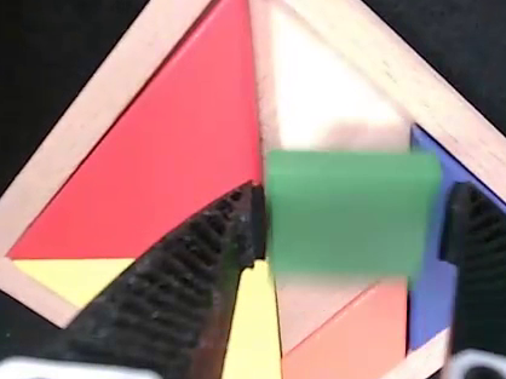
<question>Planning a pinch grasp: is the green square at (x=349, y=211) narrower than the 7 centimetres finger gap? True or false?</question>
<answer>true</answer>
